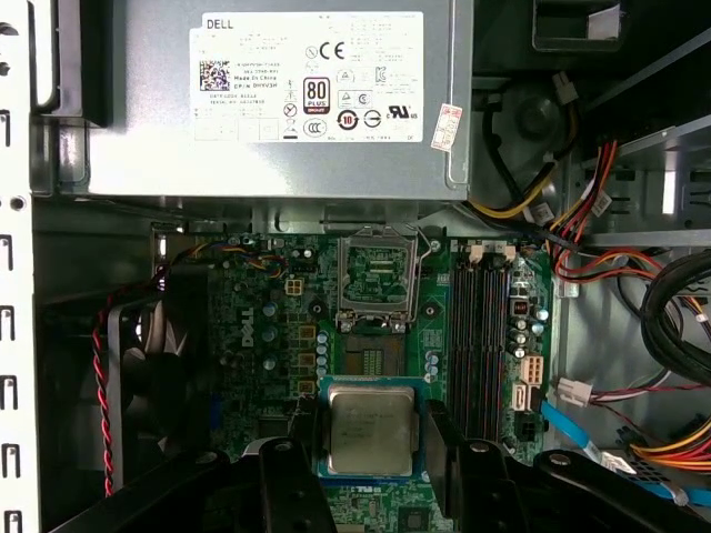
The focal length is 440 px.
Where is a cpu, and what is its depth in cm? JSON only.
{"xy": [369, 429], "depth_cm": 15.6}
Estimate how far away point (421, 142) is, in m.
0.147
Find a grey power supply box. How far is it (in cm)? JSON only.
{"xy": [279, 100], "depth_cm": 14.6}
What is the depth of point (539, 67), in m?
0.269
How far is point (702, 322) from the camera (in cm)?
24.6
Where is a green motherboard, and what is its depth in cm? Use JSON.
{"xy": [268, 334], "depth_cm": 28.7}
